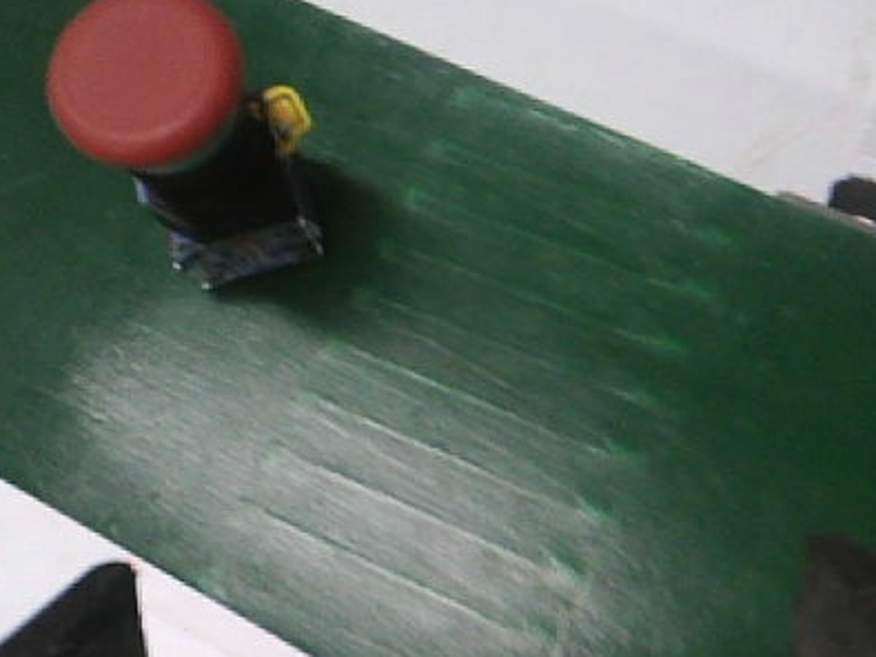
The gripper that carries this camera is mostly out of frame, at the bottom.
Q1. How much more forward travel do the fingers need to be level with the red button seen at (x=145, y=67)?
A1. ~10.3 centimeters

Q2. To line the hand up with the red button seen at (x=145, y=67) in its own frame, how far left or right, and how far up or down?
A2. 6.0 centimeters to the left; 4.7 centimeters up

